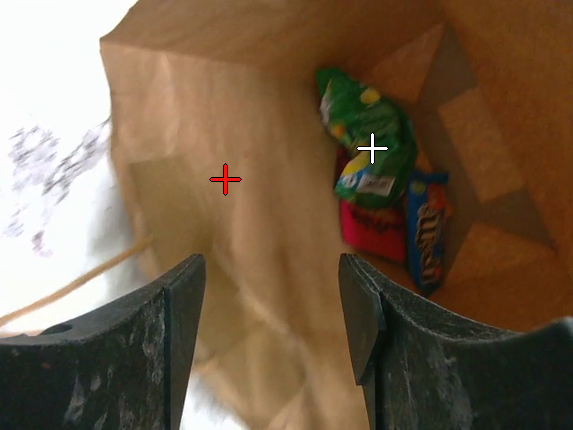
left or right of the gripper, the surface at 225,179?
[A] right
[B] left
[B] left
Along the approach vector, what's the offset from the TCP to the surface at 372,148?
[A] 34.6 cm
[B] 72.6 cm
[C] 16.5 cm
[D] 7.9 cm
[C] 16.5 cm
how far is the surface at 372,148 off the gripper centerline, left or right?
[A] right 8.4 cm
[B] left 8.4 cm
[A] right 8.4 cm
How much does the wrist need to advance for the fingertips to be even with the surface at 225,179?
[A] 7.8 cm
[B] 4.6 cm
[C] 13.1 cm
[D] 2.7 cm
[A] 7.8 cm
